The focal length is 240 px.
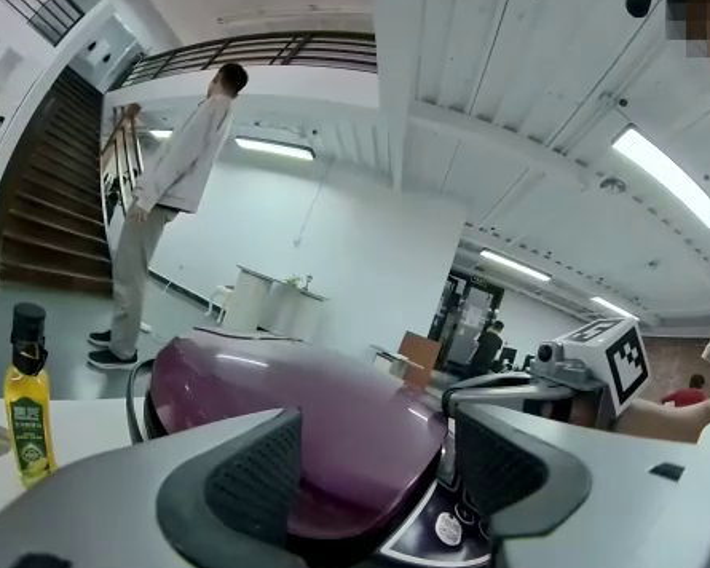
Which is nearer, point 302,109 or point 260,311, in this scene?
point 302,109

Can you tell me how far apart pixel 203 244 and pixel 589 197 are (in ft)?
15.950

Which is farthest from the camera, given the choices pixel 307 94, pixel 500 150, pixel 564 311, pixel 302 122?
pixel 564 311

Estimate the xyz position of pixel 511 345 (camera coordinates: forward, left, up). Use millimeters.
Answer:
(4764, -3553, -1406)

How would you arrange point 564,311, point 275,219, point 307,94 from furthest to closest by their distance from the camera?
point 564,311
point 275,219
point 307,94

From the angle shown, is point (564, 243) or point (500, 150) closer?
point (500, 150)

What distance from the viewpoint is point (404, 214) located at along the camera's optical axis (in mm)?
2957

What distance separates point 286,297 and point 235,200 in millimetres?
1708

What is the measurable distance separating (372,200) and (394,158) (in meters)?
0.754

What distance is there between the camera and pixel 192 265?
10.878 feet

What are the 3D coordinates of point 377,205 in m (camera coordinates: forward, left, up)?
(3.013, -0.278, 1.019)

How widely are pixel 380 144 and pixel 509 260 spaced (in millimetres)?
2372

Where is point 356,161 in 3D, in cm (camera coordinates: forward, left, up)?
(307.8, -0.4, 165.5)

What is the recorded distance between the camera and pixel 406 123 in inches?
69.88

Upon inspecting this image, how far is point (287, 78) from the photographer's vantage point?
1942 millimetres

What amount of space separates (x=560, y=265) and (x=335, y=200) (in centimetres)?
382.6

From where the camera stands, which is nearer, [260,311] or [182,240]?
[260,311]

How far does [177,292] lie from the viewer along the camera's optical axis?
3194 millimetres

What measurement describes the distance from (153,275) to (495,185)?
5.100 m

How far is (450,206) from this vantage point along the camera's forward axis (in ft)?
9.505

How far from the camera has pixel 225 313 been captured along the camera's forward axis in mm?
2607

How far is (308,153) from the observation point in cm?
257.0

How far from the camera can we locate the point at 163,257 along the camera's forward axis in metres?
3.419
